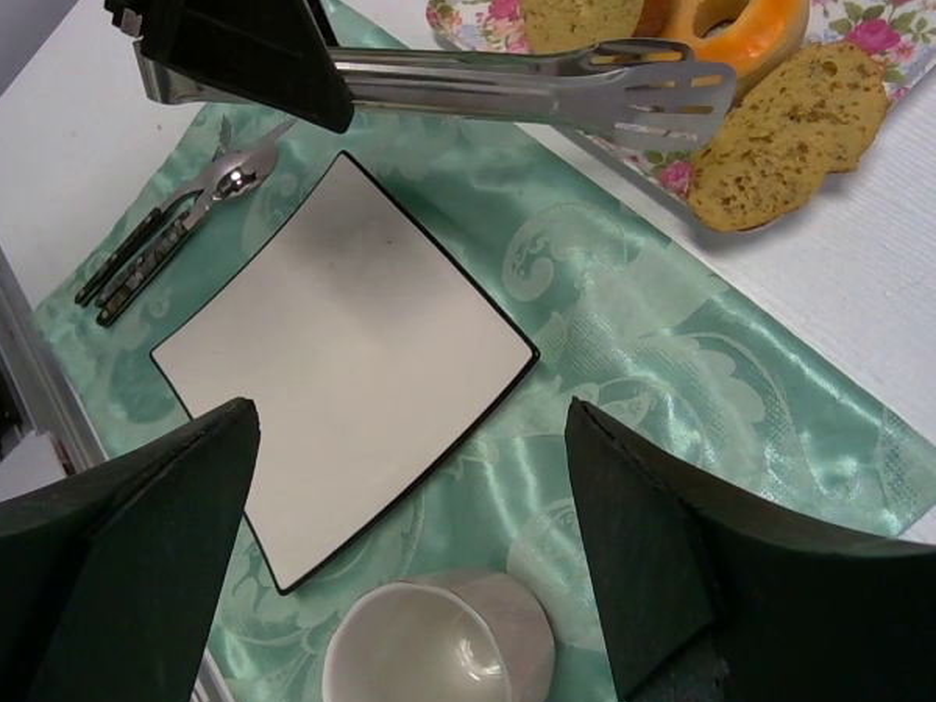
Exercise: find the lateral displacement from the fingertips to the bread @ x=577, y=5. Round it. 9 centimeters to the right
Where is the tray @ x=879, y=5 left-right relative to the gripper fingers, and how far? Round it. 25 centimeters to the right
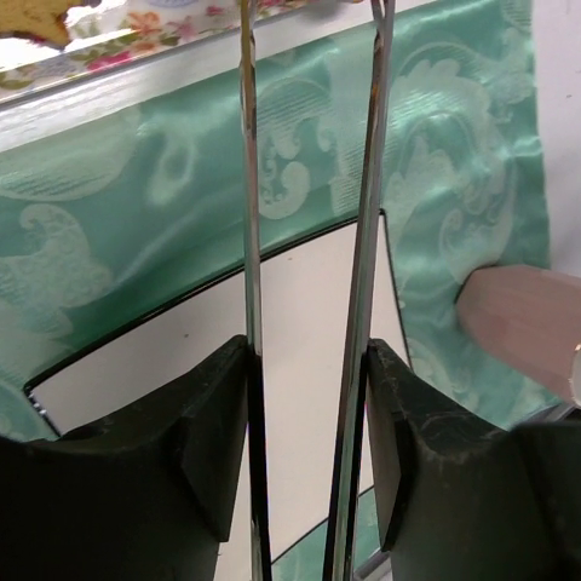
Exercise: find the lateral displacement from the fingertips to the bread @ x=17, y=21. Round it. 11 centimeters to the left
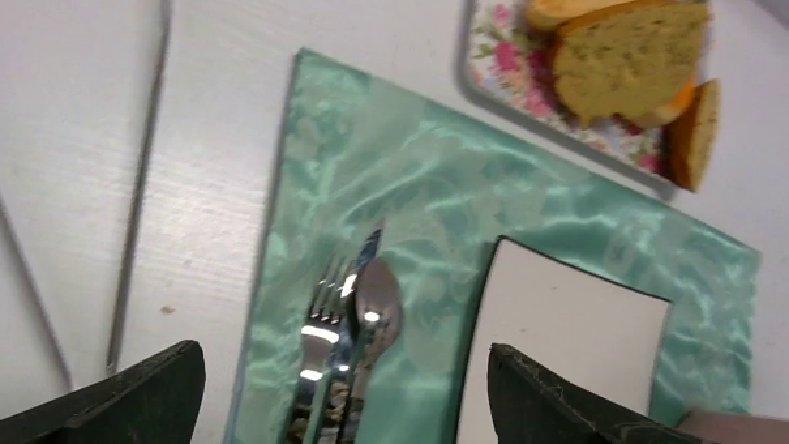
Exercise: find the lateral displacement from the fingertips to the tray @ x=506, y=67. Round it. 12 centimeters to the right
